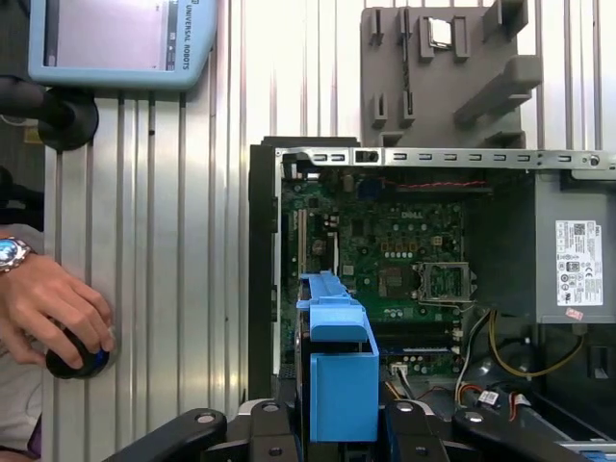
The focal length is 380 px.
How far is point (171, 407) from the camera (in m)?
0.489
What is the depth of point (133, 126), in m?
0.500
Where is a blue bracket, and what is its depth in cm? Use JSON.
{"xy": [343, 377], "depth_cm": 11.5}
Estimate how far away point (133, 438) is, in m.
0.485
